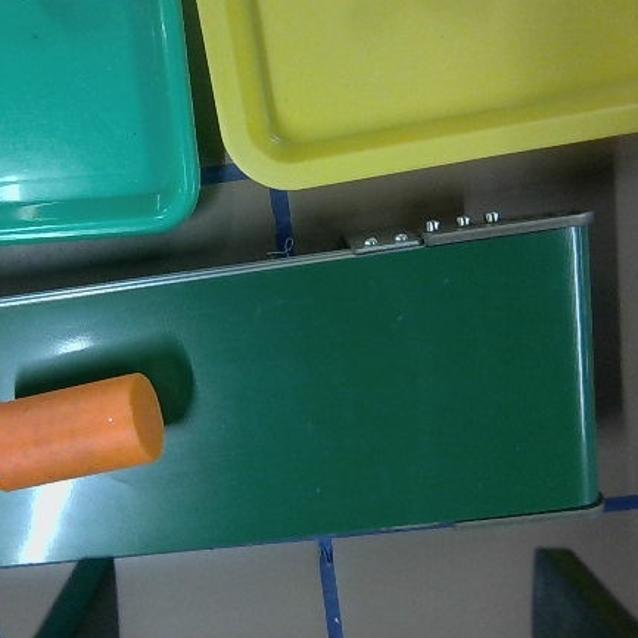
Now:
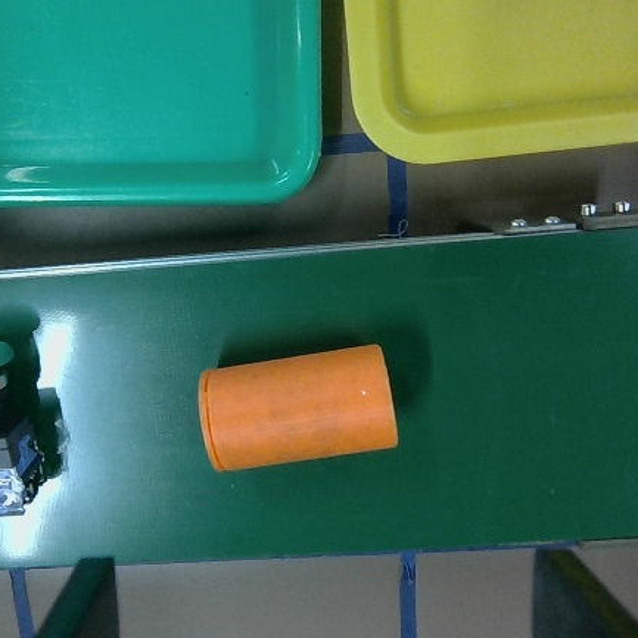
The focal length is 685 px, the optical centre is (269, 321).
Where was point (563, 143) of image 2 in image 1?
[416, 164]
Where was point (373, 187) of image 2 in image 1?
[258, 211]
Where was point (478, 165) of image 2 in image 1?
[351, 184]
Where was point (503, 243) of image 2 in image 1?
[354, 262]
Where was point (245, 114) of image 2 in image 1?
[135, 152]
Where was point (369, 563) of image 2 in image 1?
[289, 550]
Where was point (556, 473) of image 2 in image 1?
[424, 464]
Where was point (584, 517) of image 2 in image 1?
[453, 502]
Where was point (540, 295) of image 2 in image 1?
[392, 306]
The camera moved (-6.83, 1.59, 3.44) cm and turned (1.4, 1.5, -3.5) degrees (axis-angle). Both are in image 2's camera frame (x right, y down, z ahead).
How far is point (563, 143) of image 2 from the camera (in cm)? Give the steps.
Match in image 1: (416, 164)
Lens distortion: small
With the camera's turn undone = (416, 164) rotated by (-1.4, -1.5, 3.5) degrees = (405, 191)
Shift in x = 405 - 563 = -158 px
Pixels from centre = 405 - 269 = 136 px
Depth = (focal length * move right - pixels from centre * move ahead) / shift = (685 * (-6.83) - 136 * 3.44) / (-158) = (-4678.55 - 467.84) / (-158) = -5146.39 / (-158) = 32.6 cm
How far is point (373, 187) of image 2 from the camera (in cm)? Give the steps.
Match in image 1: (258, 211)
Lens distortion: small
With the camera's turn undone = (258, 211) rotated by (-1.4, -1.5, 3.5) degrees = (246, 227)
Shift in x = 246 - 373 = -127 px
Pixels from centre = 246 - 269 = -23 px
Depth = (focal length * move right - pixels from centre * move ahead) / shift = (685 * (-6.83) - (-23) * 3.44) / (-127) = (-4678.55 - (-79.12)) / (-127) = -4599.43 / (-127) = 36.2 cm
